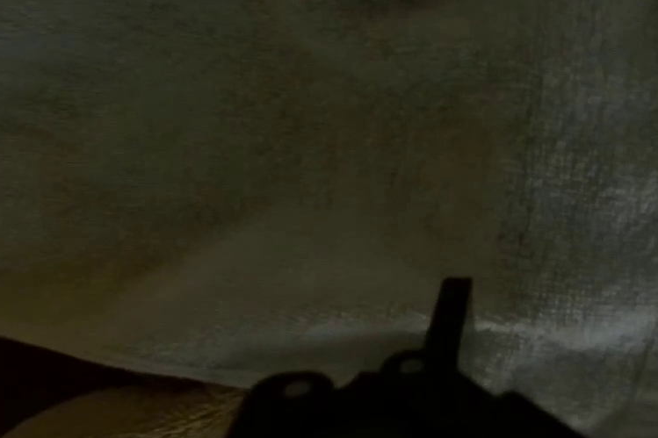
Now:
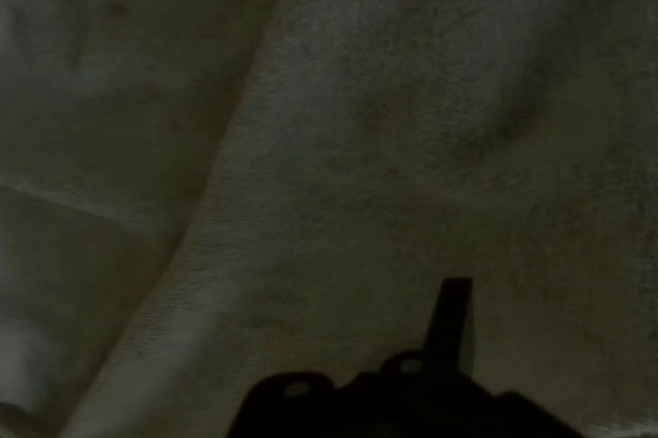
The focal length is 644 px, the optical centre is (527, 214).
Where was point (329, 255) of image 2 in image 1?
[141, 73]
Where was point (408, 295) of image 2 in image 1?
[230, 144]
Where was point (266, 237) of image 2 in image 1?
[60, 27]
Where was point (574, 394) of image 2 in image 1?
[395, 282]
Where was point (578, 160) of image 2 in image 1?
[478, 48]
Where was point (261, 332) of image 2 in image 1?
[12, 141]
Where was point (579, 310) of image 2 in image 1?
[428, 199]
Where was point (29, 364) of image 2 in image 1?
out of view
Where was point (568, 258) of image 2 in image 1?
[433, 145]
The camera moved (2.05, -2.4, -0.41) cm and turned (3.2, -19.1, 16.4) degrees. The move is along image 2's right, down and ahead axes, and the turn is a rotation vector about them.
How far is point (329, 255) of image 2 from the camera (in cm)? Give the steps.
Match in image 1: (141, 73)
Lens distortion: small
Corrected for the turn = (141, 73) rotated by (-3.2, 19.1, -16.4) degrees = (376, 197)
Parallax in y = 197 − 255 = -58 px
Pixels from centre = 197 − 214 = -17 px
Depth = (focal length × move down − pixels from centre × move ahead) ÷ parallax = (644 × (-2.4) − (-17) × (-0.41)) ÷ (-58) = (-1545.6 − 6.97) ÷ (-58) = -1552.57 ÷ (-58) = 26.8 cm
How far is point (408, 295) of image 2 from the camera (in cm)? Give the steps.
Match in image 1: (230, 144)
Lens distortion: small
Corrected for the turn = (230, 144) rotated by (-3.2, 19.1, -16.4) degrees = (459, 234)
Parallax in y = 234 − 295 = -61 px
Pixels from centre = 234 − 214 = 20 px
Depth = (focal length × move down − pixels from centre × move ahead) ÷ parallax = (644 × (-2.4) − 20 × (-0.41)) ÷ (-61) = (-1545.6 − (-8.2)) ÷ (-61) = -1537.4 ÷ (-61) = 25.2 cm
